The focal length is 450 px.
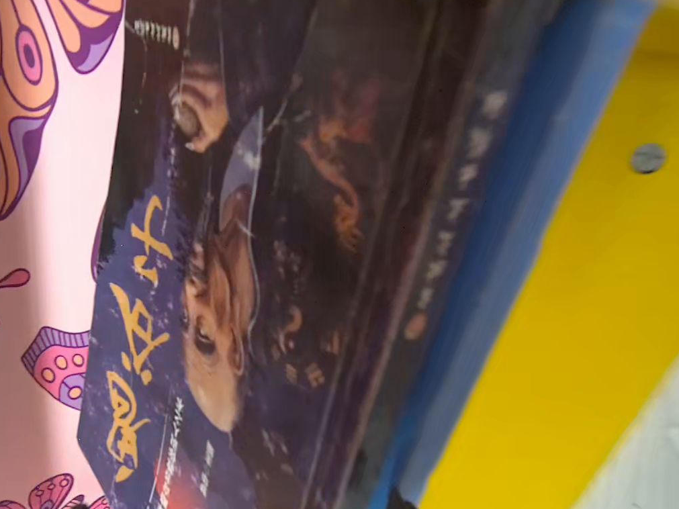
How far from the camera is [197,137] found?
11.9 cm

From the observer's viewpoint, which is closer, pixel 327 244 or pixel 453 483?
pixel 327 244

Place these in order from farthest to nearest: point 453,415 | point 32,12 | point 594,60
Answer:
point 32,12
point 453,415
point 594,60

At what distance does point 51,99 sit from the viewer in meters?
0.269

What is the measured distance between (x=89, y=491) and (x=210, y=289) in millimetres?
477

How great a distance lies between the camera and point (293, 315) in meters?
0.100

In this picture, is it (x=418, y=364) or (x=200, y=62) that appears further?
(x=200, y=62)

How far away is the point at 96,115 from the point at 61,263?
0.373 ft

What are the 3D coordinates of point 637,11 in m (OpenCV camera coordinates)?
(0.039, -0.031, 0.074)

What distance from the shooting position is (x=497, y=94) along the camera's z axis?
7.2cm

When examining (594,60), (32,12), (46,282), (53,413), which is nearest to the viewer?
(594,60)

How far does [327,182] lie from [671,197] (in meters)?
0.146

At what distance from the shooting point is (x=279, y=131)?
0.097 m

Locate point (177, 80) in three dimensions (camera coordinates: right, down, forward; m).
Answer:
(-0.046, -0.047, 0.124)

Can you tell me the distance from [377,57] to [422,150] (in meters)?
0.017

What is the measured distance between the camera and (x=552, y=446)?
0.720 feet

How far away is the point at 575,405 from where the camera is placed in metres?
0.211

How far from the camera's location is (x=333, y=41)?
0.278ft

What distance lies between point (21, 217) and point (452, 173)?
32.5cm

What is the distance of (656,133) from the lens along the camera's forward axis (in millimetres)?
185

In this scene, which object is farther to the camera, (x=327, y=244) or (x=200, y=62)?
(x=200, y=62)

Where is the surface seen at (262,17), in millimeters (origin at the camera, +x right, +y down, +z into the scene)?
(-17, -47, 97)

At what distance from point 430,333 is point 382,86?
4.2cm
